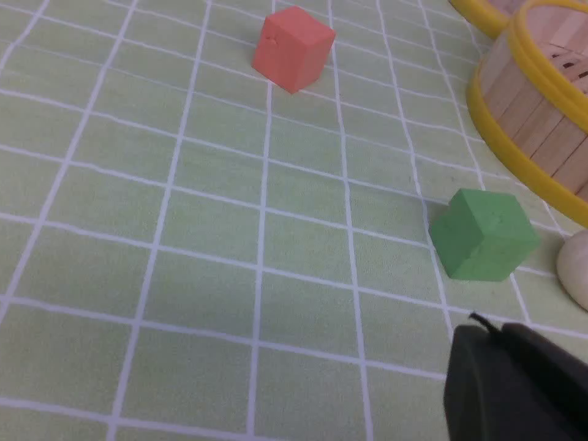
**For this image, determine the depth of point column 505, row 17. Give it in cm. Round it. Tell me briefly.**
Approximately 54 cm.

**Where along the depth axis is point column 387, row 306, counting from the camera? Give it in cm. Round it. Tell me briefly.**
Close to 27 cm.

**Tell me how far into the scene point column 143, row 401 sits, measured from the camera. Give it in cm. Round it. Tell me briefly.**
Roughly 20 cm.

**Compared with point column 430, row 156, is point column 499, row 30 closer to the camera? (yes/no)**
No.

